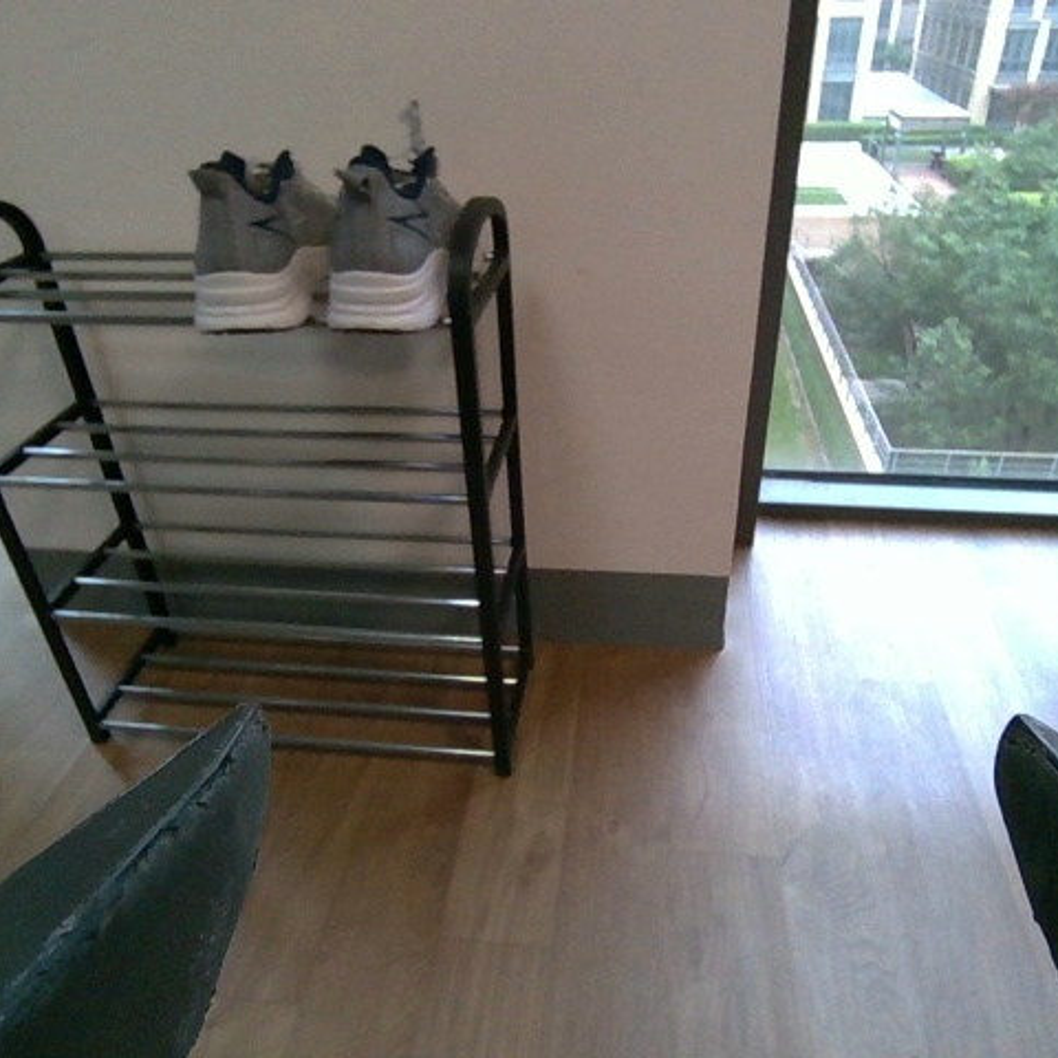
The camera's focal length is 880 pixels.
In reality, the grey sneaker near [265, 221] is 3.8 inches wide.
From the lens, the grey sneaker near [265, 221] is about 25.4 inches away.
